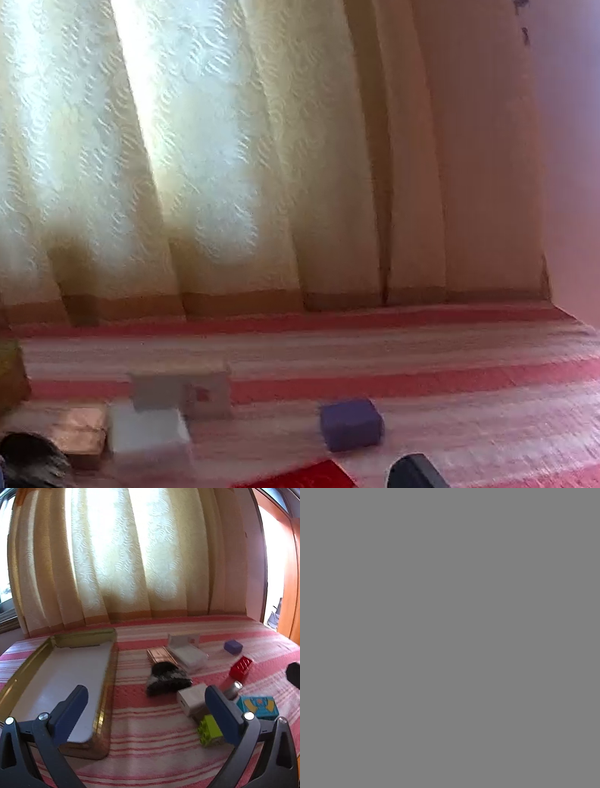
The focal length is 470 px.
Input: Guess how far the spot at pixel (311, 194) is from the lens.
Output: 58.0 centimetres
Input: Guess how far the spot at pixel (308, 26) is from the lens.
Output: 53.2 centimetres
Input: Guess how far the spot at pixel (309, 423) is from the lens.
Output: 33.3 centimetres
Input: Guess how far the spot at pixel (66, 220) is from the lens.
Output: 56.5 centimetres
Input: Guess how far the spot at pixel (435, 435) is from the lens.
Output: 31.0 centimetres
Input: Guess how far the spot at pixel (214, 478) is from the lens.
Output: 26.3 centimetres
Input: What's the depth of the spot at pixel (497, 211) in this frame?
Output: 59.0 centimetres
